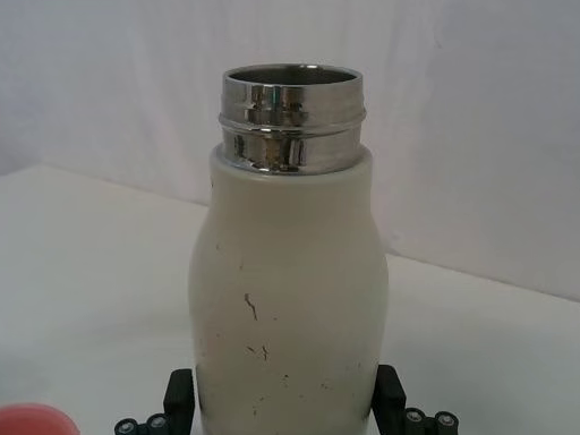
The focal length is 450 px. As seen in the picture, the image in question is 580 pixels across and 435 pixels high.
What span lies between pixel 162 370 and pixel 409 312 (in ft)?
0.720

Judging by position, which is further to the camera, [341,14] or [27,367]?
[341,14]

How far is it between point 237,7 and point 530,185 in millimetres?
324

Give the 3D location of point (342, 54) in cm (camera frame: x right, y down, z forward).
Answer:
(4.9, -15.1, 42.5)

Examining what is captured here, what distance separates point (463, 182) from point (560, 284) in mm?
129

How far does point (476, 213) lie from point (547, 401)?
173 mm

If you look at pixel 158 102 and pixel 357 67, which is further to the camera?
pixel 158 102

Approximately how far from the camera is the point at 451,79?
39.1cm

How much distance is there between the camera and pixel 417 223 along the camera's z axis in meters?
0.457

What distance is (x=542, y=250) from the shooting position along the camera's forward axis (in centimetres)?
41.2

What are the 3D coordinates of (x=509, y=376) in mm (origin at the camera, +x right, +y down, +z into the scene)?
(163, 119, 334)

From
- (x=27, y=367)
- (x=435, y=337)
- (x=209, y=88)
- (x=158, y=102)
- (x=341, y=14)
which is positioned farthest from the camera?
(x=158, y=102)

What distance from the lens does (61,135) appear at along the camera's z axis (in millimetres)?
666

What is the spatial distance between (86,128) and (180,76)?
0.669 feet

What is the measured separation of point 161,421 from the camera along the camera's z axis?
0.472 ft

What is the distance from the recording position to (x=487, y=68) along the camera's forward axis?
14.80 inches

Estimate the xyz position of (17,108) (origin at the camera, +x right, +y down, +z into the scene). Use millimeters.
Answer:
(-431, -174, 687)

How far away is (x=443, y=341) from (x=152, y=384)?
23.3 centimetres

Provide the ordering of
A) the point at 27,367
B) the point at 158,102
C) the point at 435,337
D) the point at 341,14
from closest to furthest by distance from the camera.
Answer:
the point at 27,367 → the point at 435,337 → the point at 341,14 → the point at 158,102

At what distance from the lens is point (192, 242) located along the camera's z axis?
514 millimetres

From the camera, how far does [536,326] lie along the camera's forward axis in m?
0.387

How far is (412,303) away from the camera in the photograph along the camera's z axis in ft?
1.367
